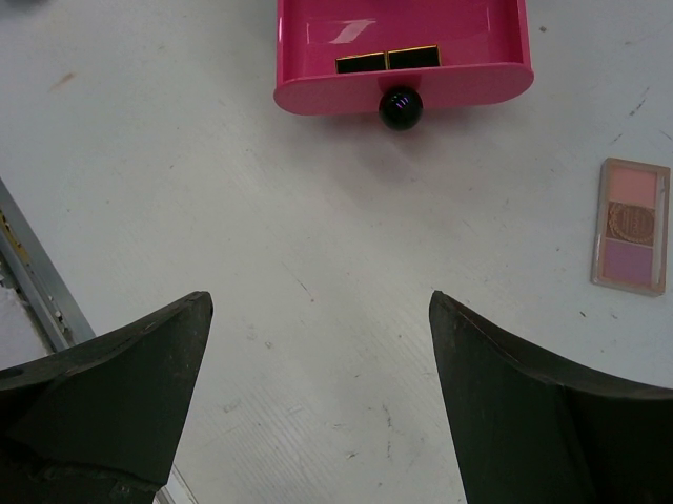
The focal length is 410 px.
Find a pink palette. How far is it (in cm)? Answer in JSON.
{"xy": [631, 224], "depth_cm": 31.0}
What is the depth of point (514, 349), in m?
0.094
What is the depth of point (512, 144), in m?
0.348
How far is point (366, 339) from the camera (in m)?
0.311
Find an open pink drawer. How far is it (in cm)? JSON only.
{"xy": [315, 95], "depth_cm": 29.4}
